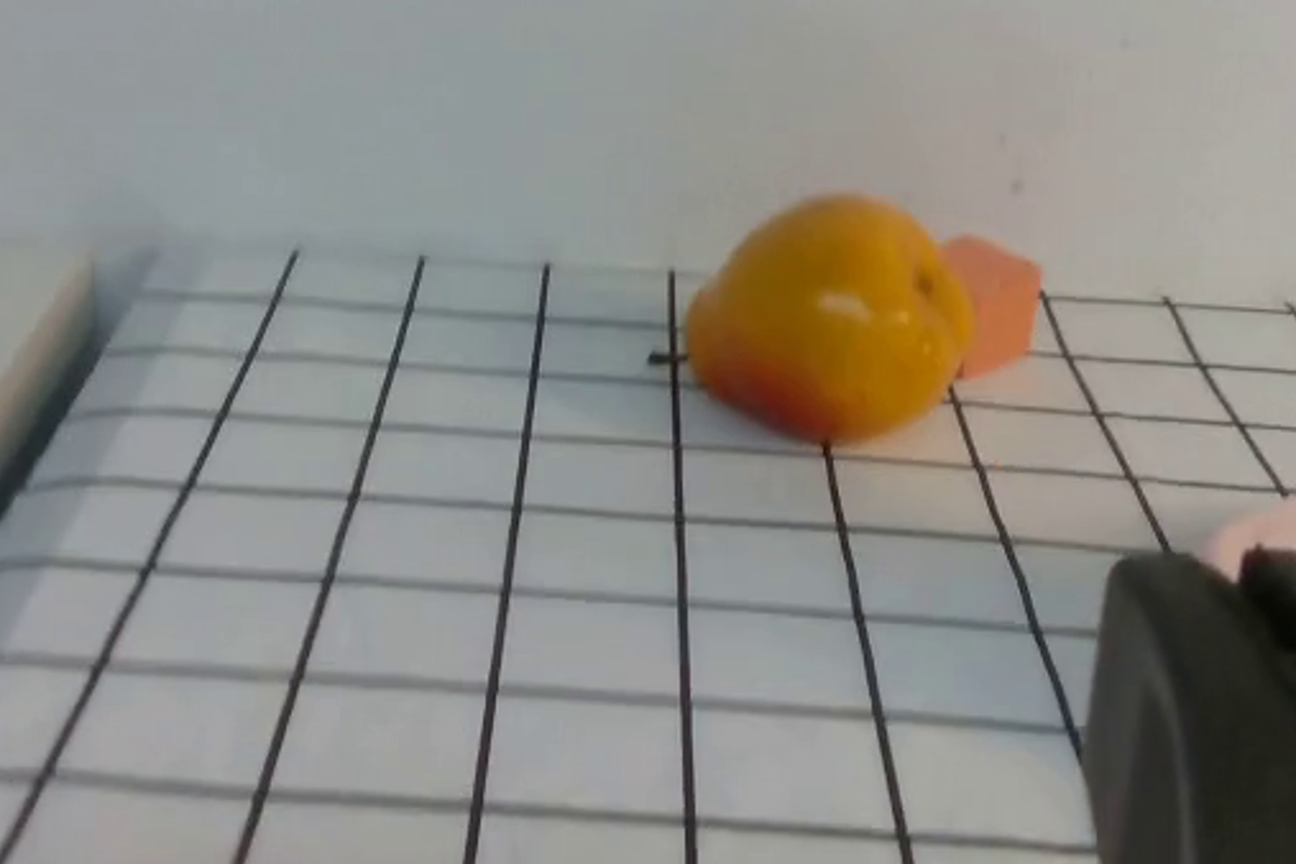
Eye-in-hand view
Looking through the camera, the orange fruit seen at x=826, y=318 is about 471 mm away.
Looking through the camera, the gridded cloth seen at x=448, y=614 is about 412 mm away.
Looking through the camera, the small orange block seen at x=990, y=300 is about 537 mm away.
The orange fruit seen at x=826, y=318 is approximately 78 mm in width.
